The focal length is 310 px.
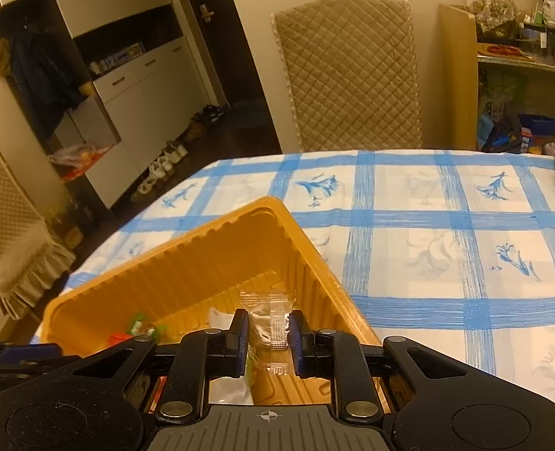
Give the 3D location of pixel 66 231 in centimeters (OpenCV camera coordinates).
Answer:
(-143.2, 2.3, 181.6)

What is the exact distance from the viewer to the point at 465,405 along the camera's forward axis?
2.00 inches

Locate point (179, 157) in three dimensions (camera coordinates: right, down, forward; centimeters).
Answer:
(-75.5, -53.2, 234.9)

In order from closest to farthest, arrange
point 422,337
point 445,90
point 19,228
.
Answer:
point 422,337, point 445,90, point 19,228

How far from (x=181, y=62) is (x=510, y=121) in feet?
8.47

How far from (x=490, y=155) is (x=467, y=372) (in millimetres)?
411

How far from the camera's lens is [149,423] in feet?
0.16

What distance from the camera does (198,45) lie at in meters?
2.58

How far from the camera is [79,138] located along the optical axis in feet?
6.27

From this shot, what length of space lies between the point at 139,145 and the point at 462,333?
7.748 feet

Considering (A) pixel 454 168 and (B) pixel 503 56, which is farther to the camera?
(B) pixel 503 56

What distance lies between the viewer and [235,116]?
2.81 metres

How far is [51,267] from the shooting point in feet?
4.29

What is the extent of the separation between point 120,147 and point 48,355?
6.900ft

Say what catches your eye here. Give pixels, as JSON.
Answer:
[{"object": "clear wrapped snack", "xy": [266, 322]}]

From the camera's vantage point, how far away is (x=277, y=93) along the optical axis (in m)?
1.23

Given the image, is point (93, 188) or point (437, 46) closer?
point (437, 46)

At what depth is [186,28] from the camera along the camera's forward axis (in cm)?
244.1
